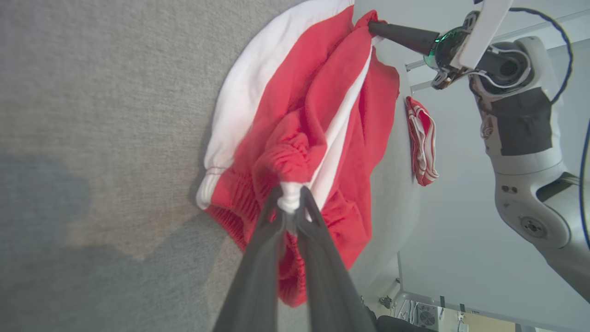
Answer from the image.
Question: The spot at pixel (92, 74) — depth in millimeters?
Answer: Around 94 mm.

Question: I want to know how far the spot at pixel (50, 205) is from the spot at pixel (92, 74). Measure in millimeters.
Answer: Around 56 mm.

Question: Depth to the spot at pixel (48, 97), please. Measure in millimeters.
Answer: Around 83 mm.

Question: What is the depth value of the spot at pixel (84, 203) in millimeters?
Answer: Around 90 mm.

